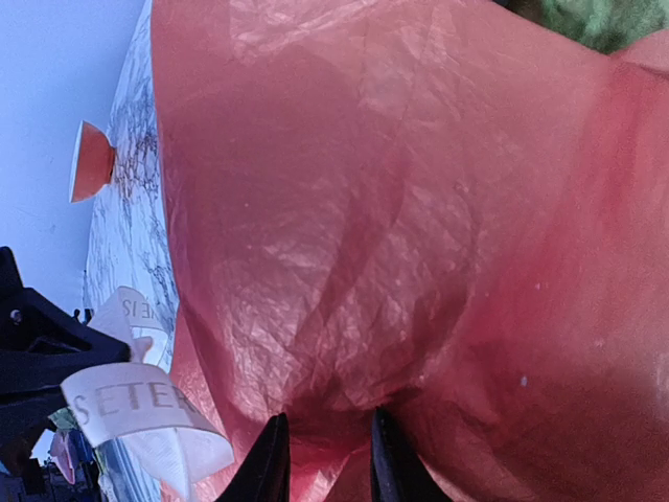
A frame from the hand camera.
The spot at pixel (474, 32) appears at a camera distance of 7.3 centimeters.
In this image, the depth of the spot at pixel (289, 338) is roughly 10.3 centimeters.
In this image, the depth of the spot at pixel (541, 436) is roughly 6.1 centimeters.
The vector from the spot at pixel (541, 436) to the spot at pixel (152, 294) has a length of 26.6 centimeters.
